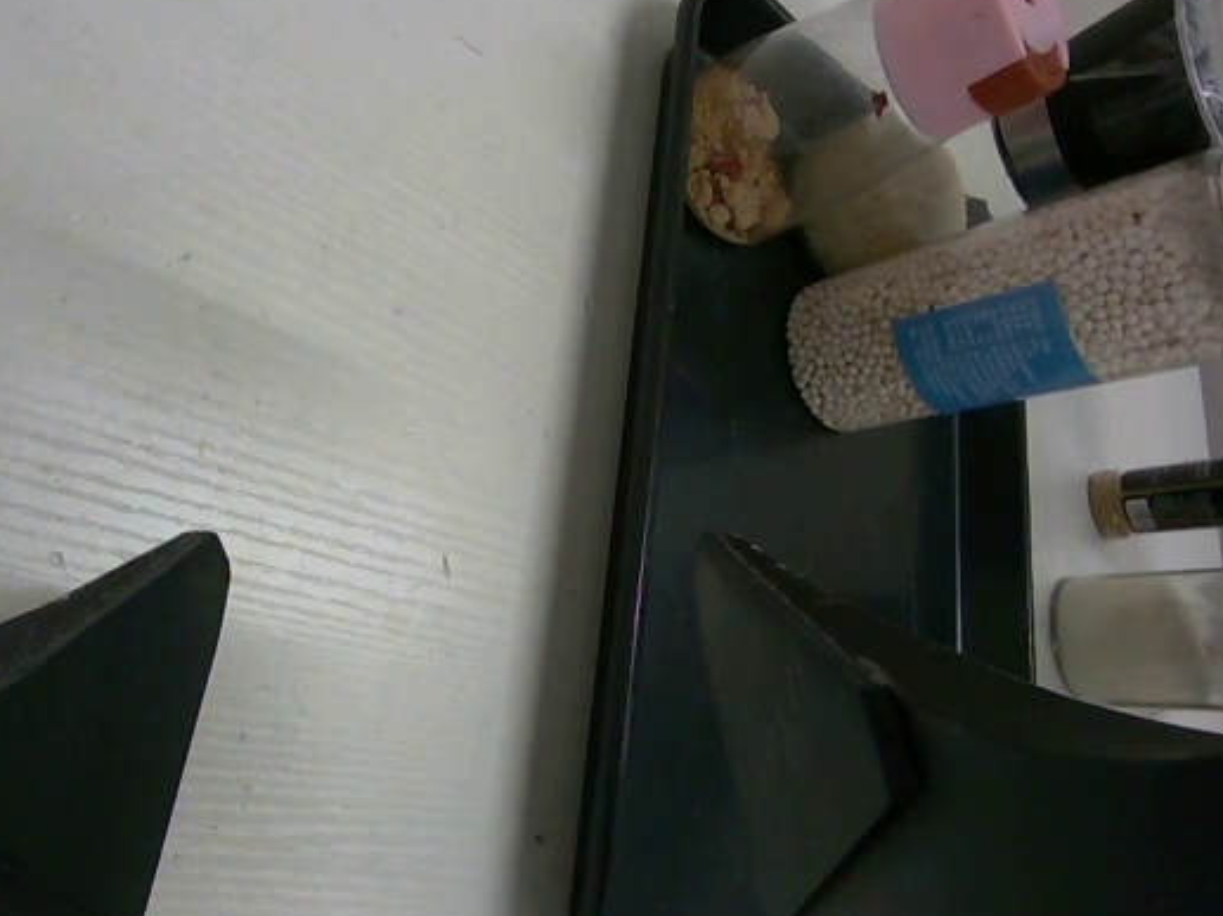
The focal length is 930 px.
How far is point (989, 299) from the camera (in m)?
0.284
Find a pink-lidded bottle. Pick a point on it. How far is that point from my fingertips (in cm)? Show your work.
Where the fingertips would meet: pixel (454, 553), depth ~ 14.9 cm
Pink-lidded bottle: pixel (836, 100), depth ~ 27.3 cm
Forward = object depth - fingertip depth = 27.3 - 14.9 = 12.4 cm
Right of the fingertips ~ 11.0 cm
Down from the fingertips ~ -12.1 cm
Straight-line distance = sqrt(forward**2 + right**2 + down**2) = sqrt(12.4**2 + 11.0**2 + (-12.1)**2) = 20.5 cm
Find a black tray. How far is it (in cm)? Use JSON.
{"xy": [904, 519], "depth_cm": 37.6}
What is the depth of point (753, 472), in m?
0.315
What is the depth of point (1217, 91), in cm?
26.1
